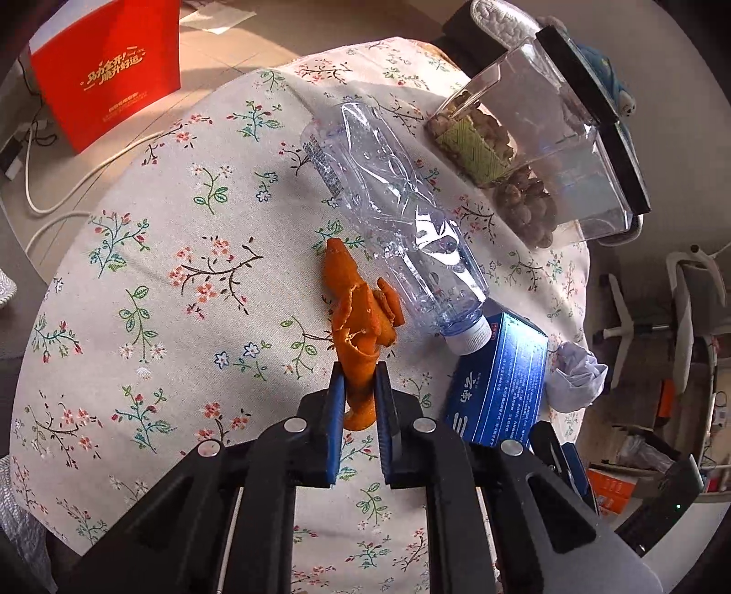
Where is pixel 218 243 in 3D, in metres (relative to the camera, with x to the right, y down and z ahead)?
(-0.084, -0.035, 0.149)

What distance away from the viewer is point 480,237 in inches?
9.21

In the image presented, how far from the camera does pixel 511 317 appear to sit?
19.0 centimetres

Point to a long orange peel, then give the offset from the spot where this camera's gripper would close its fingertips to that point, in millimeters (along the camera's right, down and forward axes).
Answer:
(354, 297), offset (-2, -37, -26)

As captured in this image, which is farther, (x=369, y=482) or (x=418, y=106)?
(x=418, y=106)

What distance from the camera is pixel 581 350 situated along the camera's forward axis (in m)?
0.248

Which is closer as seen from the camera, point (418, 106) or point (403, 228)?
point (403, 228)

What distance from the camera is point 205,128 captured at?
0.147m

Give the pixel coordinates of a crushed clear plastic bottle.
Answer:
(389,206)

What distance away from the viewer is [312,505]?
15.3 cm

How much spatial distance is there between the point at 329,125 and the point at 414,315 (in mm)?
136

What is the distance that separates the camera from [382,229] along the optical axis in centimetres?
15.3

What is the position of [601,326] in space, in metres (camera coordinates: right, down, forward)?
(1.127, 0.113, 0.948)

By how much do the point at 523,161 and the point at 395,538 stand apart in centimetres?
34.9

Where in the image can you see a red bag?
[110, 69]

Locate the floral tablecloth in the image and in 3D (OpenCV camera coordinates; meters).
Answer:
(160,274), at (-0.115, -0.016, 0.132)

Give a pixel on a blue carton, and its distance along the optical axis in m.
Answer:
(498,389), 0.170 m

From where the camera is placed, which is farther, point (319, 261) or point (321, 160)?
point (319, 261)

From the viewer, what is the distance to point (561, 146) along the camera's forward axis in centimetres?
16.0

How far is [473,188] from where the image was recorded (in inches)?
9.47

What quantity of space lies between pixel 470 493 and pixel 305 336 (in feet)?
0.435

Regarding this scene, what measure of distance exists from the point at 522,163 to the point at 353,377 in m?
0.238
